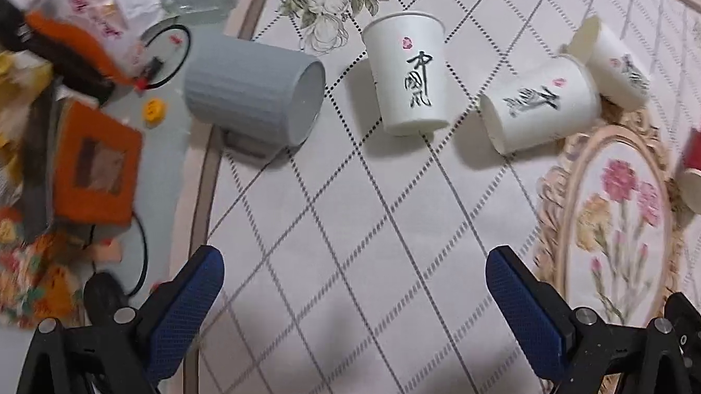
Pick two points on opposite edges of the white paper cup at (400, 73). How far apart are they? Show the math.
True span ≈ 5.7 cm
Endpoints: (373, 77), (445, 68)
Span in pixels = √((445 - 373)² + (77 - 68)²) = 73 px
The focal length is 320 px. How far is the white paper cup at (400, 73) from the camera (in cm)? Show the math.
Distance = focal length · true span / span in pixels = 320 · 5.7 / 73 = 25.0 cm
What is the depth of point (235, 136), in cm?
30.2
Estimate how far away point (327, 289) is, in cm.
25.3
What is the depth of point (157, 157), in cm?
31.8
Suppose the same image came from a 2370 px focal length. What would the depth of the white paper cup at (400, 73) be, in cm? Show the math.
Distance = focal length · true span / span in pixels = 2370 · 5.7 / 73 = 185.1 cm
